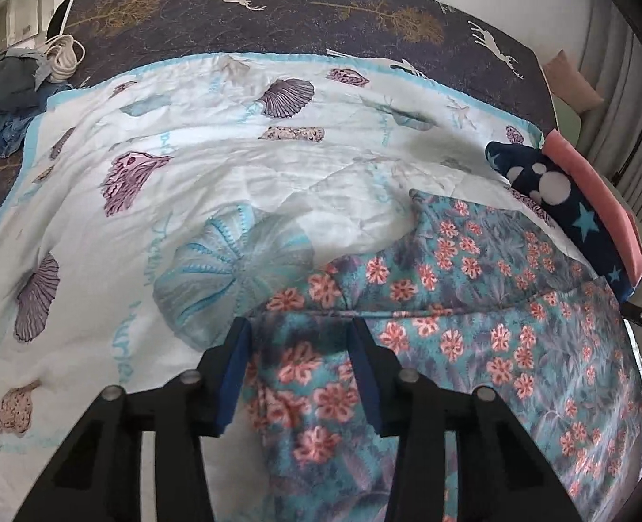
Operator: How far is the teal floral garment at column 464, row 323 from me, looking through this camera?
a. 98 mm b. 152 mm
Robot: b.
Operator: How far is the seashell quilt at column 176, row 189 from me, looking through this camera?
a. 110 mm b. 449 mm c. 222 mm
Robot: c.
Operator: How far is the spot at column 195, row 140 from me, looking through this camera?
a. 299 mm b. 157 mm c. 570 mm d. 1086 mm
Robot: a.
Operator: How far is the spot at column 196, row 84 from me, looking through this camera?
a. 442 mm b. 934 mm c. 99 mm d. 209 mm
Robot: a.
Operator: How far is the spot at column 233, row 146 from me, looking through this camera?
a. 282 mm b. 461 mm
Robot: a.
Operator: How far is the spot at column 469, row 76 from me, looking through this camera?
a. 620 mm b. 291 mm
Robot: a.
